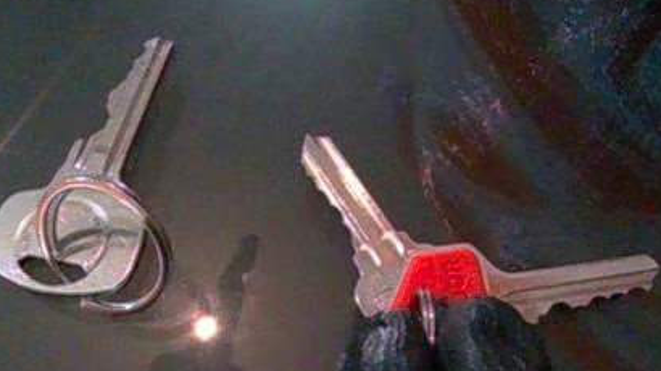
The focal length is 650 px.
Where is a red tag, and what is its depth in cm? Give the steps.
Position in the image: (447, 273)
Edge pixels: (401, 283), (480, 269)
Apparent size = √((480 − 401)² + (283 − 269)²) = 80 px
Physical size ≈ 1.3 cm
Distance from the camera = focal length × physical size ÷ apparent size = 650 × 1.3 ÷ 80 = 10.6 cm
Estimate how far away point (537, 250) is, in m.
0.147
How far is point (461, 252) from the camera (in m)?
0.109
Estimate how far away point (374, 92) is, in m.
0.168
